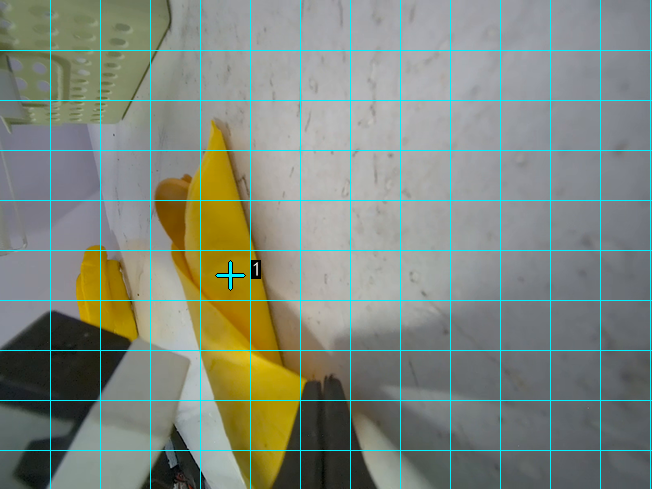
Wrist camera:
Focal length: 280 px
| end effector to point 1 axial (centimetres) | 4 |
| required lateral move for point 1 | left |
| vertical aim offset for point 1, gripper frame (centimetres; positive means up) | 2 |
